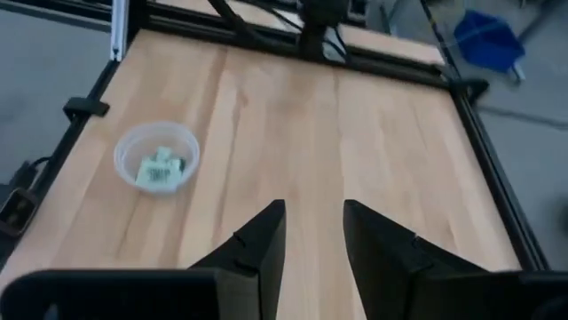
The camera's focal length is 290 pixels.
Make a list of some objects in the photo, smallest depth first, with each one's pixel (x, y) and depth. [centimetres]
pale green block: [153, 175], 40.5 cm
pale green block: [163, 154], 42.8 cm
clear plastic bowl: [142, 140], 44.6 cm

